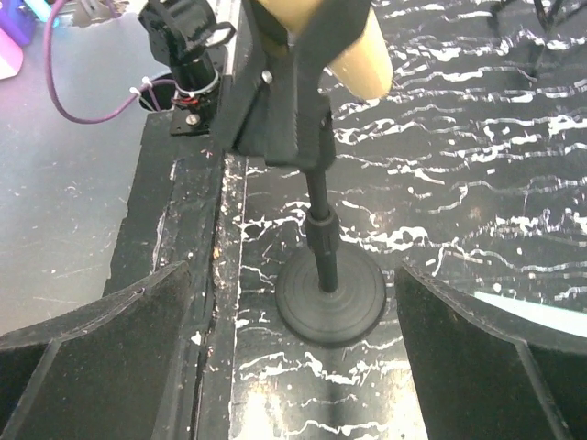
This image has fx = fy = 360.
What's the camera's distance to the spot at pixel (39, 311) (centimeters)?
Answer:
39.5
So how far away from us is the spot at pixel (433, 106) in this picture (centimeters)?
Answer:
47.5
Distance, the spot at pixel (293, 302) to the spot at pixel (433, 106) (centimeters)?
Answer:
32.1
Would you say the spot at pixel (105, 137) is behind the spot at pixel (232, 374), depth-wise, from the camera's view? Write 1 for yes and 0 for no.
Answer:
1
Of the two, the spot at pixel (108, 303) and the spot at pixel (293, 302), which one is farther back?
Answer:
spot at pixel (293, 302)
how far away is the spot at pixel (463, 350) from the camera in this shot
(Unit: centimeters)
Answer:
8.8
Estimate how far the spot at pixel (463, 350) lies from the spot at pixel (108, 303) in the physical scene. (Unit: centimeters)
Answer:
9.3
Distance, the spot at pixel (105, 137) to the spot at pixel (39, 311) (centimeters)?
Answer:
26.4
